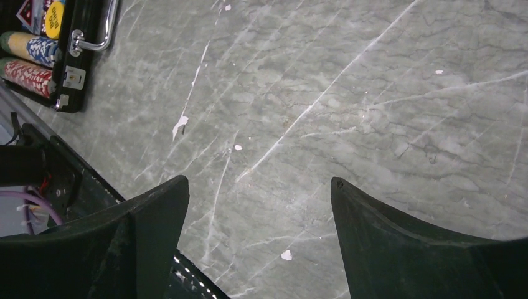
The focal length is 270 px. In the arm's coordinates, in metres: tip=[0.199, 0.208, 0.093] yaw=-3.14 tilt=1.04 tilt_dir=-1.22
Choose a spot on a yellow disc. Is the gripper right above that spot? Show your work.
Yellow disc: pixel (53, 15)
Where the gripper would land: (313, 177)
Gap right in the image: about -0.354 m
Gap up in the image: about 0.217 m
Image right, in the arm's axes = (cos(yaw), sin(yaw)) = (cos(-3.14), sin(-3.14)) = (-1.000, -0.002)
Image up, in the arm's axes = (-sin(yaw), cos(yaw)) = (0.002, -1.000)
Move = gap right * image right + gap up * image up = -0.354 * (-1.000, -0.002) + 0.217 * (0.002, -1.000) = (0.354, -0.216) m
New position = tip + move = (0.199, 0.208) + (0.354, -0.216) = (0.553, -0.008) m
Length of the move = sqrt(0.354^2 + (-0.216)^2) = 0.415 m
Lined up (within 0.02 m)? 0.415 >= 0.02, so no
